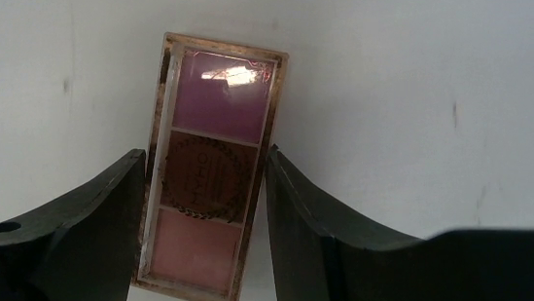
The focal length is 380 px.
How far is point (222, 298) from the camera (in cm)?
15.3
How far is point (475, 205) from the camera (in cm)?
14.6
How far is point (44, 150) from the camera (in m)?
0.173
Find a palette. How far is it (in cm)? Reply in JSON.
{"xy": [219, 88], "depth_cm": 14.1}
